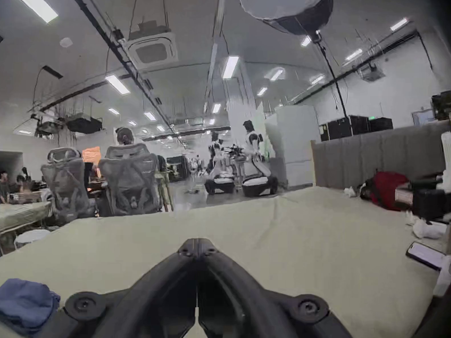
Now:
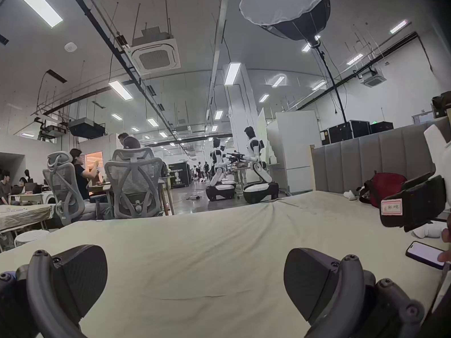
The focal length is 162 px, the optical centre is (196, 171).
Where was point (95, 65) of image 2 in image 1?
[91, 59]
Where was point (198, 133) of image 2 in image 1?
[196, 126]
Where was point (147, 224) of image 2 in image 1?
[147, 221]
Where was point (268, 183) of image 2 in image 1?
[266, 176]
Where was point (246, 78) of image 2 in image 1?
[245, 72]
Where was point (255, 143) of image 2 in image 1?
[253, 137]
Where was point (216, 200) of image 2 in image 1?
[215, 194]
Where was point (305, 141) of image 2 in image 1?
[304, 135]
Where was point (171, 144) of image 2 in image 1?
[169, 137]
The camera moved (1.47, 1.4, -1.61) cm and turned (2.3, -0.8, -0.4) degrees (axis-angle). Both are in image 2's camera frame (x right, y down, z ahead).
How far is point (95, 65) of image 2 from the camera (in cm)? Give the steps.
In image 1: (91, 59)
Lens distortion: too large to triangulate
Depth ≈ 420.6 cm
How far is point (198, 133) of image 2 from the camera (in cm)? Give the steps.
In image 1: (196, 126)
Lens distortion: small
Without the rotation = (196, 126) rotated by (-2.3, 0.8, 0.4) degrees = (199, 133)
Disparity in x = 199 − 198 = 1 px, too small to triangulate
Depth ≈ 842.6 cm
